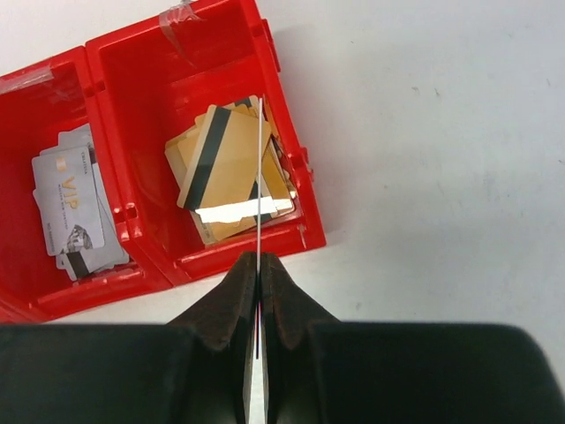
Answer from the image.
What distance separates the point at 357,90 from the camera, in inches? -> Depth: 12.1 inches.
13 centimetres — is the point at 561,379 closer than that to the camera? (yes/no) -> no
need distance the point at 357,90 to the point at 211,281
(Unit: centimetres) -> Somewhere around 19.4 centimetres.
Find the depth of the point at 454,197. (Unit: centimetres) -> 29.6 centimetres from the camera.
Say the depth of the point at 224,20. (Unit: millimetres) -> The camera is 256 millimetres from the point at 224,20.
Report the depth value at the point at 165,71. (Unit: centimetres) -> I'd estimate 29.7 centimetres.
